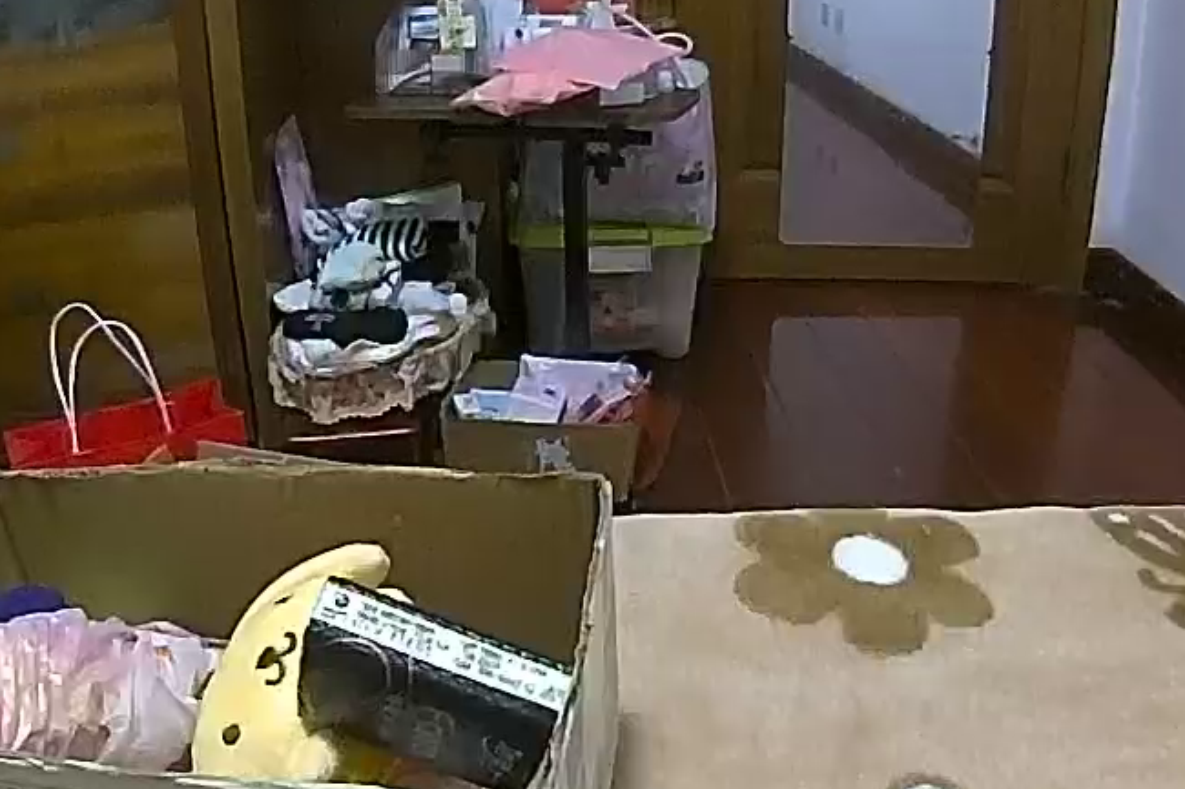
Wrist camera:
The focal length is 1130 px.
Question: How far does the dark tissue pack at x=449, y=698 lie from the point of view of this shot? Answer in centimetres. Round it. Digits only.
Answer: 26

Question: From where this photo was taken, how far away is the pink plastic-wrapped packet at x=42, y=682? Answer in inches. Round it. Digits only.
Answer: 12

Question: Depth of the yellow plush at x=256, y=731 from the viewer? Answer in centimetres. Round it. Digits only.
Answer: 29

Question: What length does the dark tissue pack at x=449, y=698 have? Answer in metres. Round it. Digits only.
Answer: 0.06

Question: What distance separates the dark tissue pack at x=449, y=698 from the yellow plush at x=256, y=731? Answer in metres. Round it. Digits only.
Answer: 0.07

